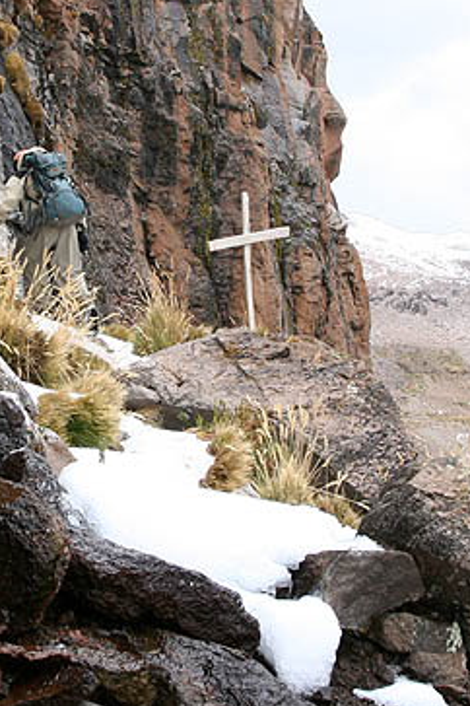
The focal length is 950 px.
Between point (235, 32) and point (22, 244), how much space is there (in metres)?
15.1

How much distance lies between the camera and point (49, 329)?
23.6 ft

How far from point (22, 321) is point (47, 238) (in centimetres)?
371

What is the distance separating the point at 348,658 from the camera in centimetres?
474

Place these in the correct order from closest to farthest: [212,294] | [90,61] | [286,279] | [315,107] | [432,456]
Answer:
[432,456] < [90,61] < [212,294] < [286,279] < [315,107]

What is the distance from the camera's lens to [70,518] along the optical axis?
14.3 ft

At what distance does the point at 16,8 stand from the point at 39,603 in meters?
12.6

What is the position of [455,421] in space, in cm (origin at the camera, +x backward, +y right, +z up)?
(-3885, 848, -261)

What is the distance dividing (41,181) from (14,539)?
6.80 meters

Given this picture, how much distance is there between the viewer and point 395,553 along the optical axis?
16.3ft

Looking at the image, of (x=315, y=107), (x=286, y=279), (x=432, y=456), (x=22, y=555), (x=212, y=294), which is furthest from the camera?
(x=315, y=107)

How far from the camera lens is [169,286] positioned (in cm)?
1797

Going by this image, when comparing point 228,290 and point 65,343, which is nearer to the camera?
point 65,343

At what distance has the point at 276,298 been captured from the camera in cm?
2253

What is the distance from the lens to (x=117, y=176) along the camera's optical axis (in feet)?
57.1

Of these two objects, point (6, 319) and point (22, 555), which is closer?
point (22, 555)

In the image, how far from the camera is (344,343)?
2634 centimetres

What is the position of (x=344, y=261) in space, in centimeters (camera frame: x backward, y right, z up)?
(-2844, 313, 271)

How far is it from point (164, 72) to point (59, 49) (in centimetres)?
358

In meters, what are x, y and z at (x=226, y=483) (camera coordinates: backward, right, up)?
(-6.04, -0.07, -0.81)

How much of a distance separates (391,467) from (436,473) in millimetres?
1279

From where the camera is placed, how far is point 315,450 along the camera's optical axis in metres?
6.92
